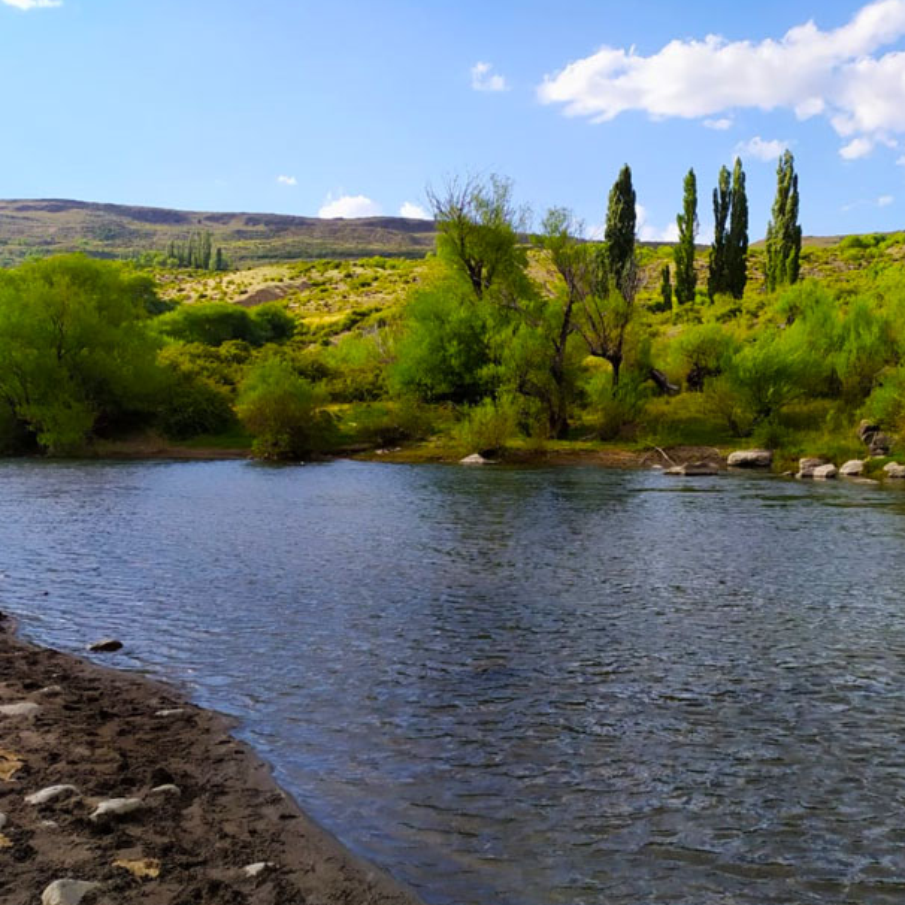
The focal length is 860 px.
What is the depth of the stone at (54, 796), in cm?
637.9
